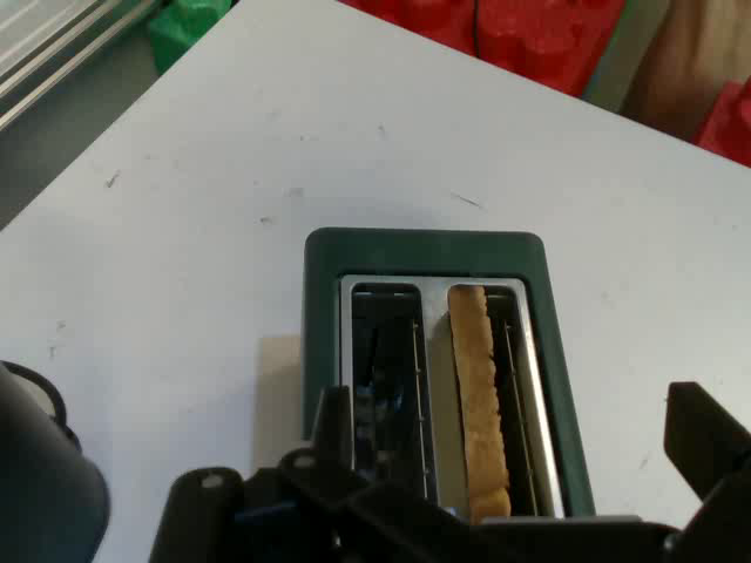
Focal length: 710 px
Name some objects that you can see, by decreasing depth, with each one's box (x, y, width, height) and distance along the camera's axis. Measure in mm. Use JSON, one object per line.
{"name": "red plastic block", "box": [341, 0, 284, 95], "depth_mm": 967}
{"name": "green plastic block", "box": [148, 0, 83, 74], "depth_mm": 783}
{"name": "bread slice", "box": [448, 285, 62, 238], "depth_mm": 269}

